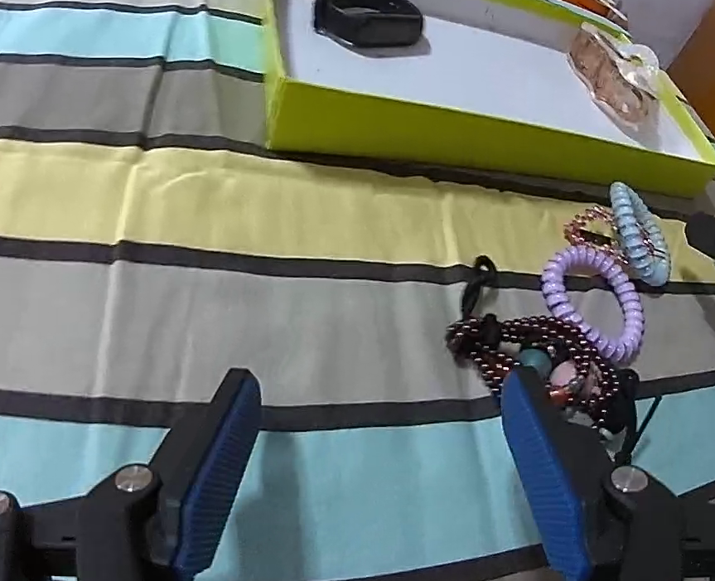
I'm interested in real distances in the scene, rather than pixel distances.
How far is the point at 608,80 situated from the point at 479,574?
0.990 feet

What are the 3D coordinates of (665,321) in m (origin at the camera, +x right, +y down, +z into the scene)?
(0.146, 0.018, 0.212)

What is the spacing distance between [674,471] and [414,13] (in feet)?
0.884

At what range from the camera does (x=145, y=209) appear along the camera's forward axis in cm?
16.3

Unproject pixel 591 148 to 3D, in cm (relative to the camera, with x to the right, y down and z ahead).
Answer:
(11.2, -6.6, 21.9)

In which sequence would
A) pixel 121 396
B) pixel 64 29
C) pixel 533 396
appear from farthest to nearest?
pixel 64 29 > pixel 121 396 > pixel 533 396

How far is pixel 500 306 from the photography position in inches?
7.37

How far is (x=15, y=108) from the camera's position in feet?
0.547

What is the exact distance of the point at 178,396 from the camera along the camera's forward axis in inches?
5.36

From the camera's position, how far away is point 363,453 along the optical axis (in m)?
0.143

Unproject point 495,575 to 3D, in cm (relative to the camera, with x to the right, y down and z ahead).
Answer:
(4.0, 8.6, 13.2)

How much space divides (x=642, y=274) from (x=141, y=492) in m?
0.219

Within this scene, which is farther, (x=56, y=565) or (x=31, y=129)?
(x=31, y=129)

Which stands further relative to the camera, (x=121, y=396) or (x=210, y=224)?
(x=210, y=224)

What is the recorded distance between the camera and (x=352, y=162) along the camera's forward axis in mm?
203

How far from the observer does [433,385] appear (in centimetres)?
16.2

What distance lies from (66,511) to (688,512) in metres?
0.109

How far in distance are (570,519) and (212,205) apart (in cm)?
14.7

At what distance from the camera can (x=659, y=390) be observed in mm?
188

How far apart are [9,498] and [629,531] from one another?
0.102 metres

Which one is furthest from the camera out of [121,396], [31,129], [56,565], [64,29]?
[64,29]

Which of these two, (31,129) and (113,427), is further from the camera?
(31,129)

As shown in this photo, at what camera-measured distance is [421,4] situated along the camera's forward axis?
28.8cm
